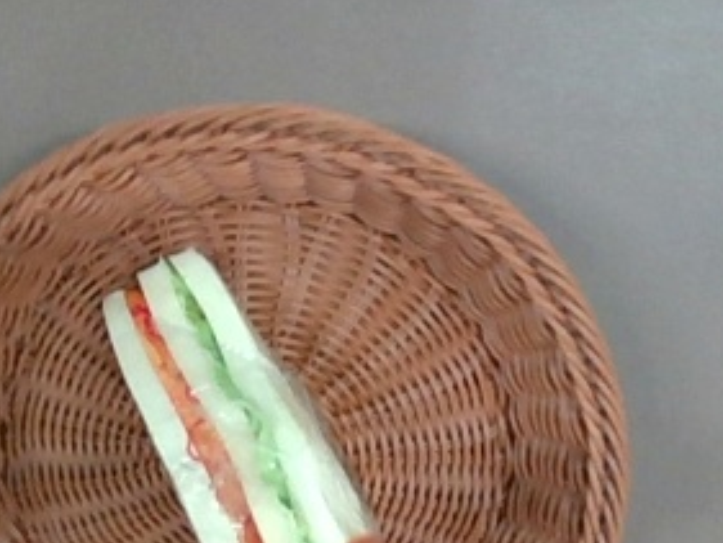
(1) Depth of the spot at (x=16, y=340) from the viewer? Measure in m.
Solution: 0.408 m
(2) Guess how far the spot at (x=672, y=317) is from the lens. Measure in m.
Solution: 0.435 m
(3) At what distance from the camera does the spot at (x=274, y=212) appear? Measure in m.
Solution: 0.407 m
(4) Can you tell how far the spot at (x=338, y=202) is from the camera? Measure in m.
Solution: 0.400 m
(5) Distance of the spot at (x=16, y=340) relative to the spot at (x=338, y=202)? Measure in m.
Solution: 0.147 m
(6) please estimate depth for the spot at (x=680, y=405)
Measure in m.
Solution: 0.441 m
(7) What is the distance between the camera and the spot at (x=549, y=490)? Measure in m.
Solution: 0.406 m
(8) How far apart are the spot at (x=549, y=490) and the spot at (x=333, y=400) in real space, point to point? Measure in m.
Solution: 0.095 m
